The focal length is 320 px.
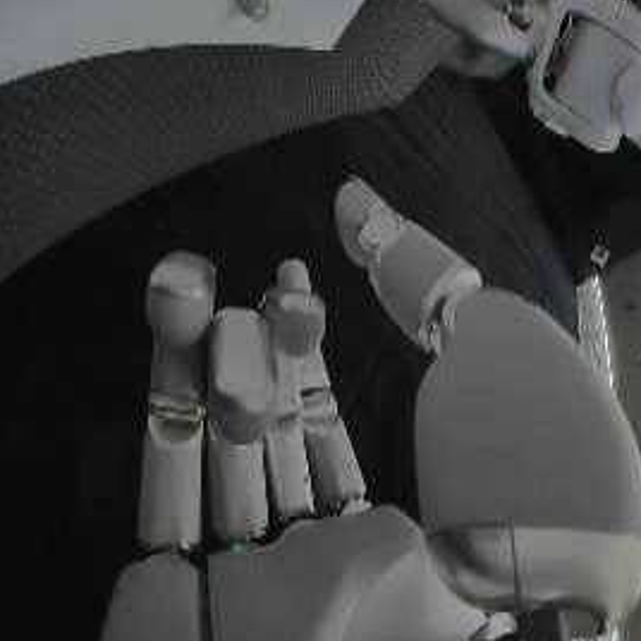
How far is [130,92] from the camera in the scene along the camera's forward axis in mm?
184

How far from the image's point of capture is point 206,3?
0.17m

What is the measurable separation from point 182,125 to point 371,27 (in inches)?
10.21

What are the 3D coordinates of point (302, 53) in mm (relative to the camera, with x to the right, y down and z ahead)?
(-26, -228, 301)

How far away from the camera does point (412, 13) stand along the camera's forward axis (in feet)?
1.22

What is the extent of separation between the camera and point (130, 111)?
19.7cm

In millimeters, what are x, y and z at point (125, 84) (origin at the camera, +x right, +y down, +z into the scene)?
(-136, -125, 176)

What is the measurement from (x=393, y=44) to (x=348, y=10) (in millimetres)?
195

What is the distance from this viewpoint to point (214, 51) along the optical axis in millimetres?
215

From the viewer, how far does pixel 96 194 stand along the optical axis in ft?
0.74

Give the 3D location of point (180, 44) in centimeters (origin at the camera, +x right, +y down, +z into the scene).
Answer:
(-9.9, -14.6, 17.8)

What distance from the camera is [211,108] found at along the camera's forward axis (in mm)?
270

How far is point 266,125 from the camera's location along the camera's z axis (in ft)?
1.23

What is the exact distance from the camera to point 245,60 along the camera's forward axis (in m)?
0.25
